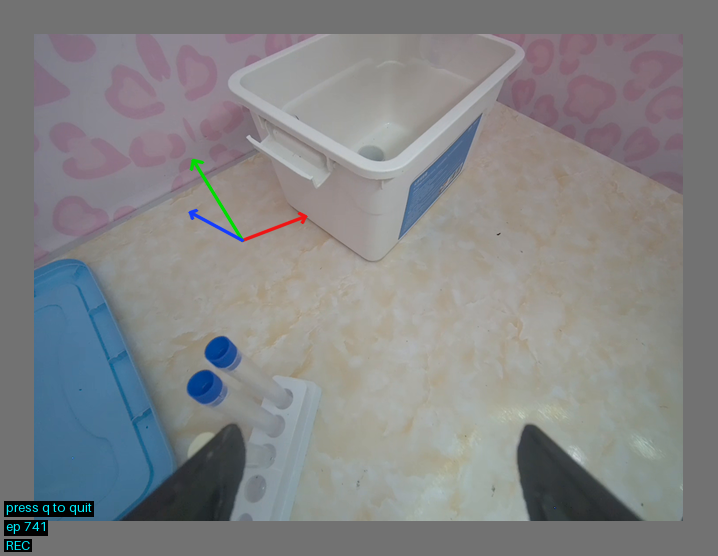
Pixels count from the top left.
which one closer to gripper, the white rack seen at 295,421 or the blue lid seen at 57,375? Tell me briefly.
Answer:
The white rack.
